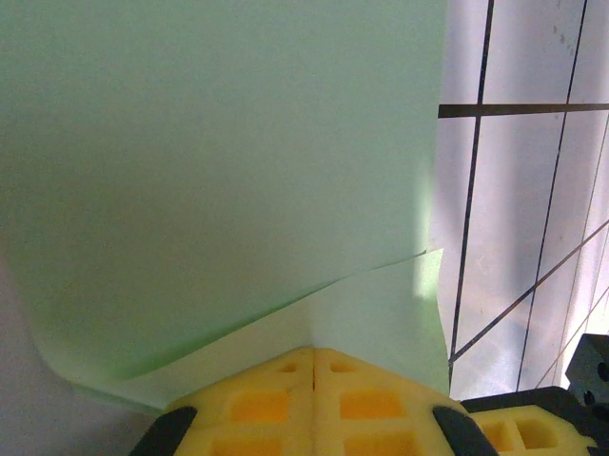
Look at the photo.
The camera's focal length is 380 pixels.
The sheet at <210, 161> lies at roughly 65 mm from the camera.
Measured from the camera, the spot at <557, 257> is 242 mm away.
From the viewpoint of this photo, the spot at <244, 199> is 72 mm away.
The photo places the spot at <458, 345> at a depth of 159 mm.
The range from the camera to the spot at <344, 197> is 91 mm.
